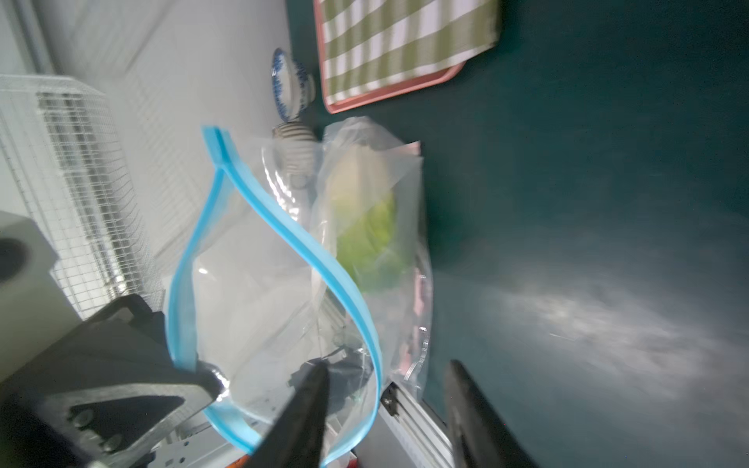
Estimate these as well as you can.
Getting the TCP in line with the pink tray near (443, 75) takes 0.057 m right and 0.098 m up.
